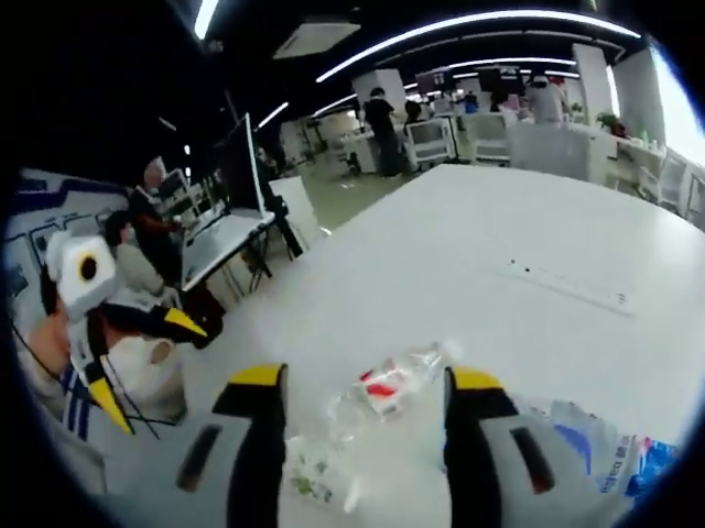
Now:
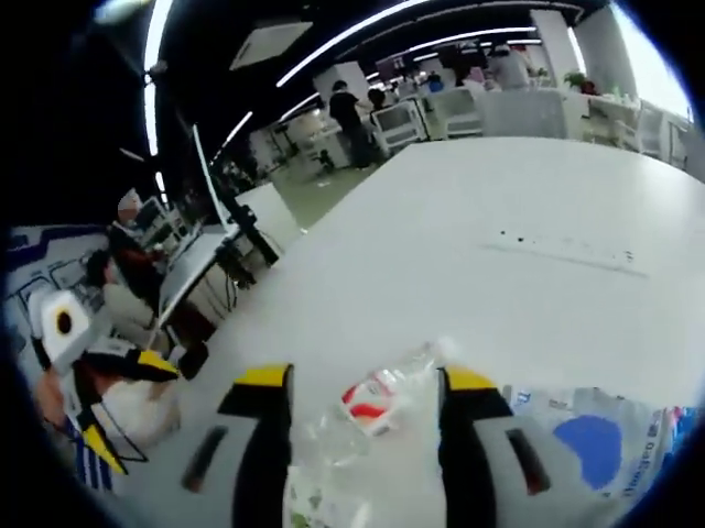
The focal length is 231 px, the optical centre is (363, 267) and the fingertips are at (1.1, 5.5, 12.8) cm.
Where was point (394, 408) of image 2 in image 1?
[404, 391]
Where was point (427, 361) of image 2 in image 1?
[435, 358]
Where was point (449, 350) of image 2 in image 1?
[454, 352]
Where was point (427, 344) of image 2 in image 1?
[436, 344]
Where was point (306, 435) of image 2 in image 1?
[317, 409]
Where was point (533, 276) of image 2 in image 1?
[533, 303]
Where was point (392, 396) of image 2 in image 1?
[403, 380]
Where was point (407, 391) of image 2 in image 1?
[416, 379]
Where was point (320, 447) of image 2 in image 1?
[329, 420]
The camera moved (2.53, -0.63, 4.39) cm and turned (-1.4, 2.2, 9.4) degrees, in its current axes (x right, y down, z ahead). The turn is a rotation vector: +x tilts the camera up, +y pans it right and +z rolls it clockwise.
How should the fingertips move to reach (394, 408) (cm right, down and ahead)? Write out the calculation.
Same point in image 1: (404, 391)
Lens distortion: too large to triangulate
Depth ≈ 16.2 cm
Right of the camera ≈ 2.6 cm
Down from the camera ≈ 11.6 cm
From the fingertips = (right, down, depth) - fingertips = (2.6, 11.6, 16.2) - (1.1, 5.5, 12.8) = (1.5, 6.1, 3.4) cm
Between the fingers? no
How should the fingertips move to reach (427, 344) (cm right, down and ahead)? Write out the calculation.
Same point in image 1: (436, 344)
Lens distortion: small
With the camera's turn undone = (436, 344) rotated by (1.4, -2.2, -9.4) degrees = (437, 325)
Disparity in y = 325 - 344 = -19 px
Pixels from centre = 325 - 267 = 58 px
Depth = (focal length × move down - pixels from centre × move ahead) / disparity = (231 × (-0.63) - 58 × 4.39) / (-19) = (-145.53 - 254.62) / (-19) = -400.15 / (-19) = 21.1 cm
Right of the camera ≈ 6.4 cm
Down from the camera ≈ 7.6 cm
From the fingertips = (right, down, depth) - fingertips = (6.4, 7.6, 21.1) - (1.1, 5.5, 12.8) = (5.3, 2.1, 8.3) cm
Between the fingers? no
